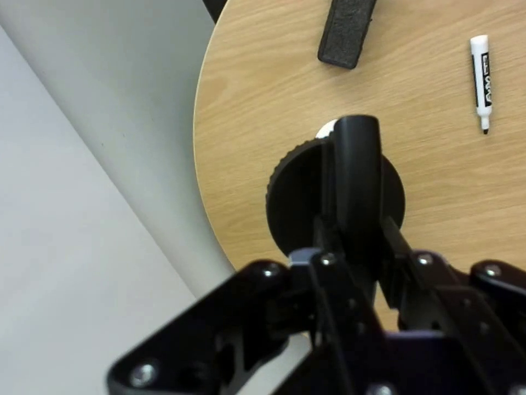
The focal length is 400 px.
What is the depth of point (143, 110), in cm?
66.1
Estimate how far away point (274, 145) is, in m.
0.569
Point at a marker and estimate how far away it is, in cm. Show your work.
Location: (479, 41)
Endpoints: (478, 36), (486, 133)
Apparent size = sqrt((486 - 478)**2 + (133 - 36)**2) = 97 px
Actual size ~ 11.8 cm
Distance from the camera = focal length * actual size / apparent size = 400 * 11.8 / 97 = 48.7 cm
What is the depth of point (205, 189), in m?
0.618
